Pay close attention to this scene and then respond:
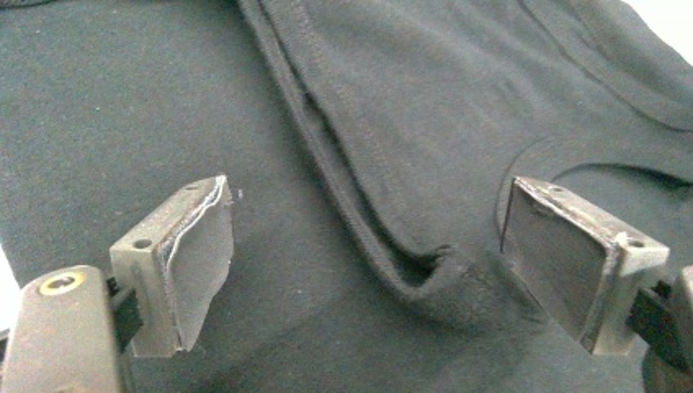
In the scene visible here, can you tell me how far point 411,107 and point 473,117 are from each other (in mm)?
30

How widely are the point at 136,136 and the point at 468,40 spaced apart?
155mm

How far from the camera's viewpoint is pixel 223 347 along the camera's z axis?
0.094 m

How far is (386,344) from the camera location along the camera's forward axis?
95 millimetres

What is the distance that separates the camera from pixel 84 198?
0.100 metres

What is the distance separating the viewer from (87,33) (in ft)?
0.425

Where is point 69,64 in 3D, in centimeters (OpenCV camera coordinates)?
(-9.7, -4.6, 12.3)

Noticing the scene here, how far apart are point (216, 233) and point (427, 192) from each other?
0.070m

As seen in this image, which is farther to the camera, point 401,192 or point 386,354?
point 401,192

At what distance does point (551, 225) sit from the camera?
3.19 inches

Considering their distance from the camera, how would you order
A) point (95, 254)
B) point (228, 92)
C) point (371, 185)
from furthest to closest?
point (228, 92) > point (371, 185) > point (95, 254)

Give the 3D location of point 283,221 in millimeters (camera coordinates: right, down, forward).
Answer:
(-19, 7, 104)

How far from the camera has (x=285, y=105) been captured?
4.80 inches

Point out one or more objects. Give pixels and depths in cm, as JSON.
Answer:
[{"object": "curled sleeve hem", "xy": [425, 274], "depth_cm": 10.6}]

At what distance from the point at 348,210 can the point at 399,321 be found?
0.112ft

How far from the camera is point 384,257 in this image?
0.331 ft

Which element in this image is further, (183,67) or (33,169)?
(183,67)

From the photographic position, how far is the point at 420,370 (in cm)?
9.4
